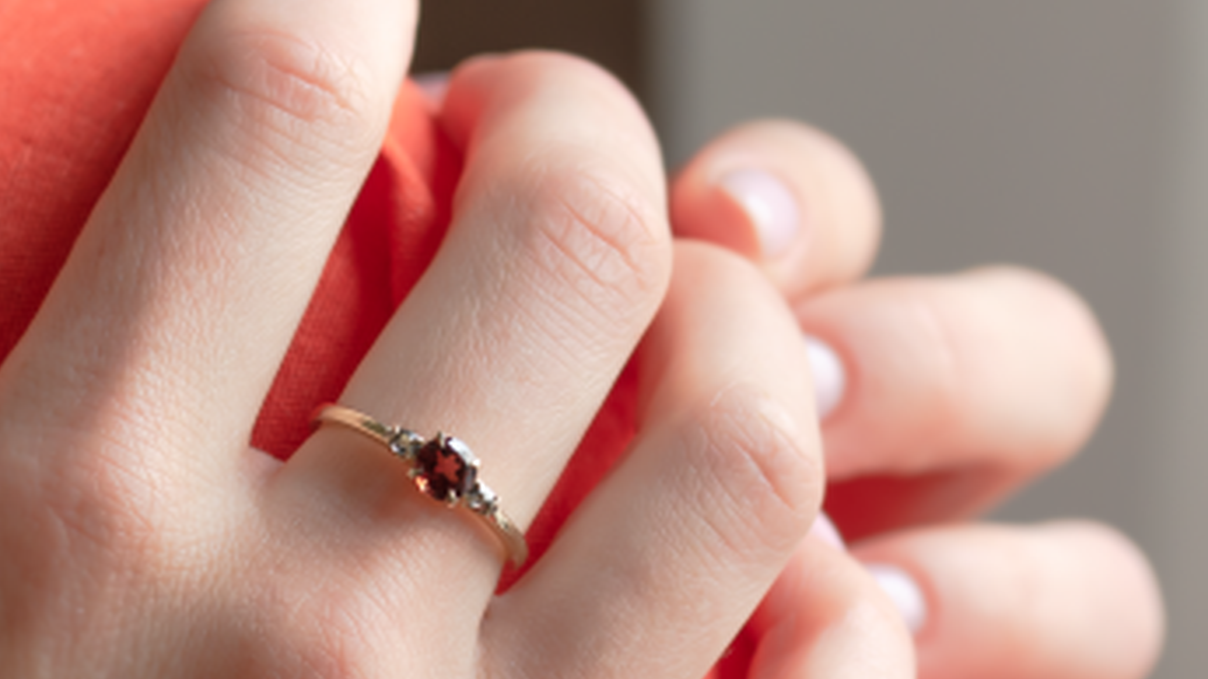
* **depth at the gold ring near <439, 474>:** 19.6 centimetres
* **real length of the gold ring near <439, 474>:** 1.9 centimetres
